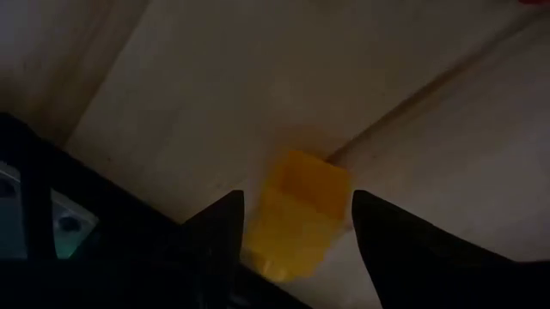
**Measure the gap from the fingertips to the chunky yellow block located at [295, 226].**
9 millimeters.

